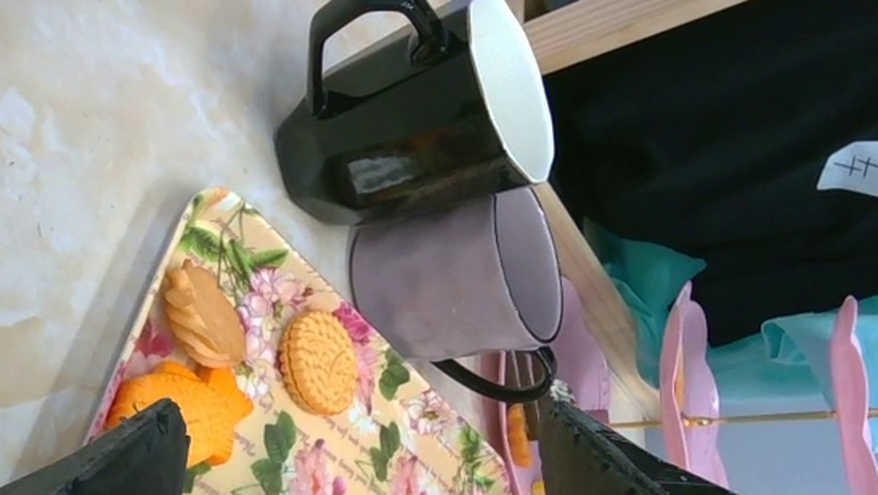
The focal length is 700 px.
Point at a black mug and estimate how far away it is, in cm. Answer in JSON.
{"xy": [418, 130], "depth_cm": 28.2}
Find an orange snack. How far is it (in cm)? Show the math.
Position in the image: (215, 407)
Edges: (128, 381), (233, 429)
Size in the image = sqrt((233 - 128)^2 + (429 - 381)^2) = 115 px
Physical size: about 4.2 cm
Depth = focal length * physical size / size in the image = 700 * 4.2 / 115 = 25.6 cm
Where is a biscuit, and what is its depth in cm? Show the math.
Position in the image: (318, 368)
Edges: (318, 310), (318, 413)
Size in the image = 413 - 310 = 103 px
Physical size: about 4.6 cm
Depth = focal length * physical size / size in the image = 700 * 4.6 / 103 = 31.3 cm
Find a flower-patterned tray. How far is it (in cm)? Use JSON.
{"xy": [386, 473], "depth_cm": 35.5}
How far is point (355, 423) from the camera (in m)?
0.343
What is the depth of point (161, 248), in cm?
26.3
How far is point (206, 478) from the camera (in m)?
0.257
